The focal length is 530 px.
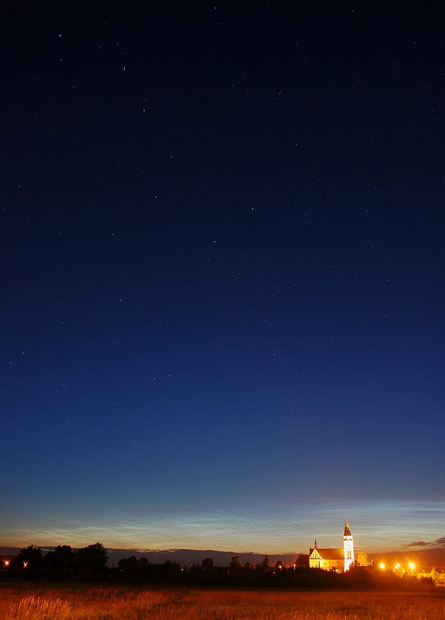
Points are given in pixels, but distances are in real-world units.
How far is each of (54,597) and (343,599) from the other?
68.1 ft

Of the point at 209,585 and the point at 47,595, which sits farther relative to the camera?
the point at 209,585

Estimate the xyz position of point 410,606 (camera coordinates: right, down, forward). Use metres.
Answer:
(11.04, 17.43, 31.03)

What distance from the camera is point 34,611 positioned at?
61.8 feet

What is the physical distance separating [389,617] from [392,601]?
16.0 metres

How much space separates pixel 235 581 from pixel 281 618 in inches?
2124

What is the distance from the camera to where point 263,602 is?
34.2 m

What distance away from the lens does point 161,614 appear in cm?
2178

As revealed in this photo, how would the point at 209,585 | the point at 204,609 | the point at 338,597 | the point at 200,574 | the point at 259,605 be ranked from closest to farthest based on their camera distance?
the point at 204,609
the point at 259,605
the point at 338,597
the point at 209,585
the point at 200,574

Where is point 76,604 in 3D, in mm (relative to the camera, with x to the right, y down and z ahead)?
(-7160, 14409, 25844)

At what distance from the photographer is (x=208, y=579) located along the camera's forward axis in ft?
229

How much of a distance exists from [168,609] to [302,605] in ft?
34.6

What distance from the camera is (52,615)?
1875 cm

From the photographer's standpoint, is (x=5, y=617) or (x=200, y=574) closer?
(x=5, y=617)

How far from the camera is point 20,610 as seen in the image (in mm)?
18656

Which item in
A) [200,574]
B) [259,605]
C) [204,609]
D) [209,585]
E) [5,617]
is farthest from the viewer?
[200,574]

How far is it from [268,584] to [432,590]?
65.4ft

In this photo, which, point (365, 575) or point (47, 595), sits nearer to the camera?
point (47, 595)

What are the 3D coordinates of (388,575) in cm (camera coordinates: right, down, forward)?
(2472, 3960, 7862)

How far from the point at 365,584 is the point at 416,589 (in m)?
6.47

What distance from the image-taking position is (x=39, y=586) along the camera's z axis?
47.7m

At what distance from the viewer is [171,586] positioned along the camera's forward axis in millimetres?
59312

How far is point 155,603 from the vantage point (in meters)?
29.7
